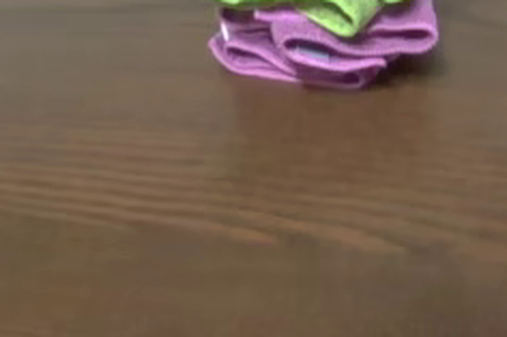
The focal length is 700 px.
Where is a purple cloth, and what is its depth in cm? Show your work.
Location: (271, 46)
Edges: (225, 65), (435, 13)
Size in pixels = √((435 - 225)² + (65 - 13)²) = 216 px
Real size ≈ 13.7 cm
Depth = focal length × real size / size in pixels = 700 × 13.7 / 216 = 44.4 cm
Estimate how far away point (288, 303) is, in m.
0.305
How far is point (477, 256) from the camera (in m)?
0.322
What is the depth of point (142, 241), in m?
0.340
